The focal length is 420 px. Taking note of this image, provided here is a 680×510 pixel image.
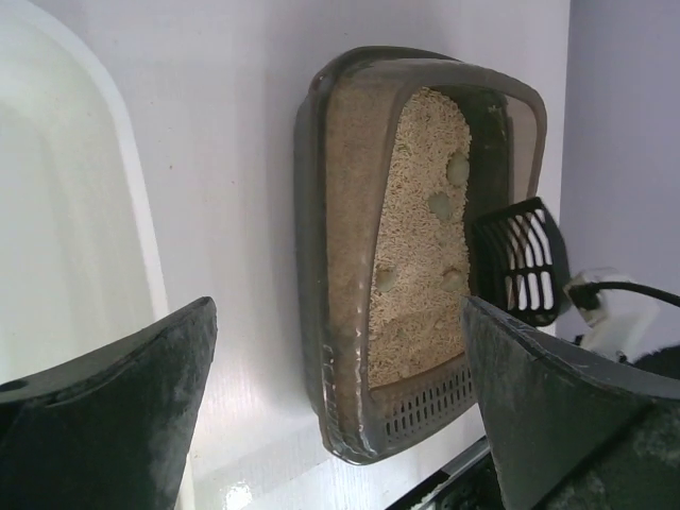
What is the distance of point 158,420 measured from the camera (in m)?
0.103

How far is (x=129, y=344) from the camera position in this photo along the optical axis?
10.0 centimetres

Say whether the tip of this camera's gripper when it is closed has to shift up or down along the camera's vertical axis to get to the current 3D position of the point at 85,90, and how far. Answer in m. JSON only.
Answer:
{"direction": "up", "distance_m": 0.097}

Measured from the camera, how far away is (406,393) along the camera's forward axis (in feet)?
1.235

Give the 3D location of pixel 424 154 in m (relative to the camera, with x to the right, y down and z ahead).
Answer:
(0.082, -0.102, 0.415)

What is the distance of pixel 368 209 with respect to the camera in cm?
28.5

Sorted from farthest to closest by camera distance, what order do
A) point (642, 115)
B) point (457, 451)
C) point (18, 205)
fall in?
point (642, 115), point (457, 451), point (18, 205)

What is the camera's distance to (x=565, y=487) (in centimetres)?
8.1

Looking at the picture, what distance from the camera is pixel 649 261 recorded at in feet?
2.159

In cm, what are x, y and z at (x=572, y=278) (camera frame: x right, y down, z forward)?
(18.1, 1.8, 32.4)

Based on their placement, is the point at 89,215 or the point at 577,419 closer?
the point at 577,419

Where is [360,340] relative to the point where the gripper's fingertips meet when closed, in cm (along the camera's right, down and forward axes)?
(1.5, 4.5, 15.9)

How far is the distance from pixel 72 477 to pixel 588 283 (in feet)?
1.070

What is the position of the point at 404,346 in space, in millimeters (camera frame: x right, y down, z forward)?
(66, 99, 449)

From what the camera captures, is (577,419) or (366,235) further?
(366,235)

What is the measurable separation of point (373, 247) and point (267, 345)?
0.451 ft

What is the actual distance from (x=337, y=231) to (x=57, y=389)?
0.236m

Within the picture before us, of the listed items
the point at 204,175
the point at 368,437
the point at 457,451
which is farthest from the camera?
the point at 457,451

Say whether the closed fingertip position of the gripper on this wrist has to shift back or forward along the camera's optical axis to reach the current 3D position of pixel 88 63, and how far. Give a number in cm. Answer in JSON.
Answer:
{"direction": "forward", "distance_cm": 3.7}

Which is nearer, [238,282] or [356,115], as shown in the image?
[356,115]

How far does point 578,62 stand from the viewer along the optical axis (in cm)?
67.8

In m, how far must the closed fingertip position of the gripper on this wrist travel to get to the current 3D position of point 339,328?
0.167

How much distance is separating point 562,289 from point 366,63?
232 millimetres

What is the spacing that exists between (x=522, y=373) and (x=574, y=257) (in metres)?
0.749

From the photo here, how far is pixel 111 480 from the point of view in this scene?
0.082 metres

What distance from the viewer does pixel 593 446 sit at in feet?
0.234

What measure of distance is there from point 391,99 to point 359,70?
0.146 ft
